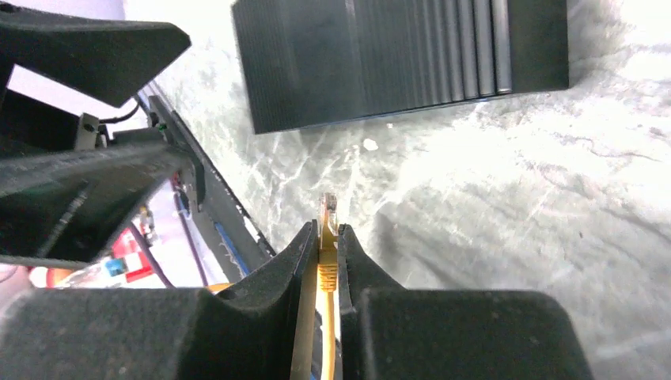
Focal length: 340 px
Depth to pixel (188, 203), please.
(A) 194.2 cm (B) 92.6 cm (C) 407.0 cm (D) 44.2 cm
(D)
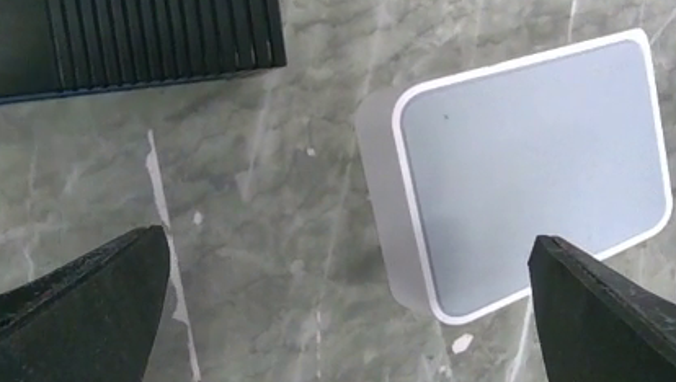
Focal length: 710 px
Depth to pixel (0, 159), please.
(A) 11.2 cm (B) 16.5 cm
(B)
